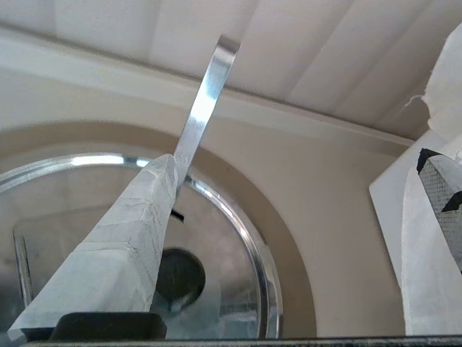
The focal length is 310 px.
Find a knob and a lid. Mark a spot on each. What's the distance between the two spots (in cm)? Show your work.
Knob: at (182, 277), depth ≈ 22.6 cm
Lid: at (225, 260), depth ≈ 26.1 cm
Offset in the image plane ≈ 2.7 cm
Depth offset = 26.1 − 22.6 = 3.5 cm
Distance = √(offset in the image plane² + depth offset²) = √(2.7² + 3.5²) = 4.4 cm
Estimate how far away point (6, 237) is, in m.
0.198
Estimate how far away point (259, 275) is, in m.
0.268
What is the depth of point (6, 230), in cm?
20.0
